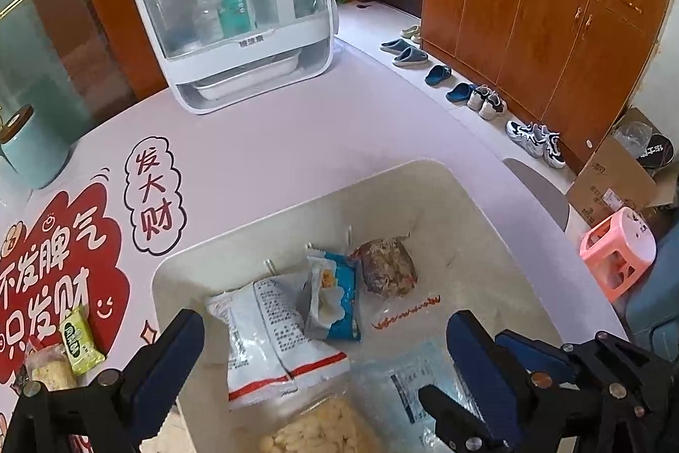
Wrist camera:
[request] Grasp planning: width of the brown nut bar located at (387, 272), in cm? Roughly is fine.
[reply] 4 centimeters
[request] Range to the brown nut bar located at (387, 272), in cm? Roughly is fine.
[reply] 25 centimeters
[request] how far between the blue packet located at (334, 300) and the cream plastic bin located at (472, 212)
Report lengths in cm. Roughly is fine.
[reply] 13 centimeters
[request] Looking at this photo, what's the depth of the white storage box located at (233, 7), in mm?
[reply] 325 millimeters
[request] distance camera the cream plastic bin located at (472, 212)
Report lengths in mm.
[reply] 213 millimeters
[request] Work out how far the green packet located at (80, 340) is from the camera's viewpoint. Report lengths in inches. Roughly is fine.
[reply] 9 inches
